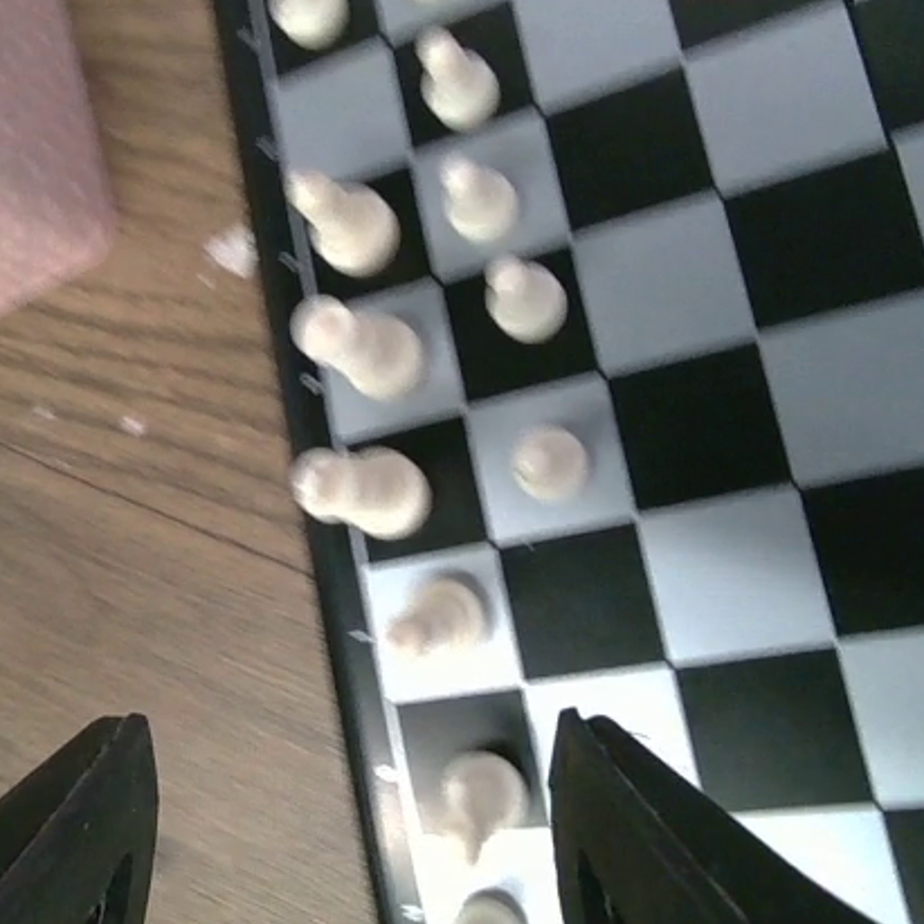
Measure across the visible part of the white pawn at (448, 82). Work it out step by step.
Real size ≈ 1.5 cm
Edges: (428, 103), (477, 54)
Size in pixels = √((477 − 428)² + (103 − 54)²) = 69 px
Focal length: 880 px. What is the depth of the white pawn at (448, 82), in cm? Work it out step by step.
Distance from the camera = focal length × real size ÷ size in pixels = 880 × 1.5 ÷ 69 = 19.1 cm
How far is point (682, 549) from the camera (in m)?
0.183
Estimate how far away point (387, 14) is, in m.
0.217
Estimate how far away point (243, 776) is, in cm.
23.8
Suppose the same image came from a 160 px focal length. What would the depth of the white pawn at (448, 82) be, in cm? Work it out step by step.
Distance from the camera = focal length × real size ÷ size in pixels = 160 × 1.5 ÷ 69 = 3.5 cm
